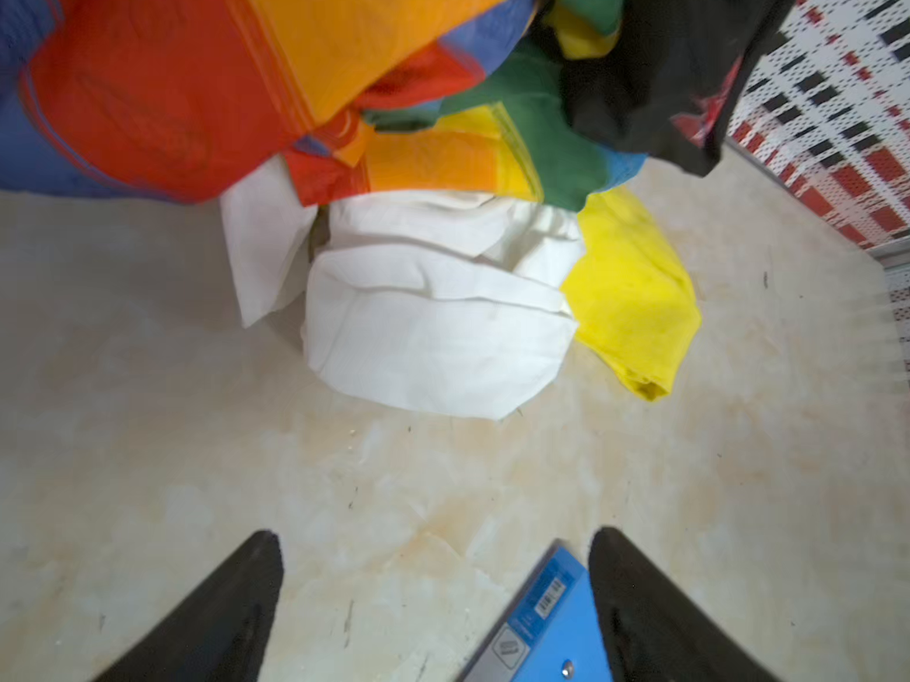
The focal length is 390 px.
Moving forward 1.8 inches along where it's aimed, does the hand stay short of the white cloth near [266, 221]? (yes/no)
yes
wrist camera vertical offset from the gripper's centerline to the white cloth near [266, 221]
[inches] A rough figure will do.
2 inches up
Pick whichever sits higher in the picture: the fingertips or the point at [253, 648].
the fingertips
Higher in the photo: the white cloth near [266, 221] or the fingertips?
the white cloth near [266, 221]
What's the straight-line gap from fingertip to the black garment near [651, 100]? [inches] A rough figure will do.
approx. 7 inches
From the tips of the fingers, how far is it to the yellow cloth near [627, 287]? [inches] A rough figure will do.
approx. 9 inches
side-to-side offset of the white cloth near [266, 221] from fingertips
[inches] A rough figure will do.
2 inches to the left
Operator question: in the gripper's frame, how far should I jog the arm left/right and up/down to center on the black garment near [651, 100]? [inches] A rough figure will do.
4 inches to the right, 4 inches up
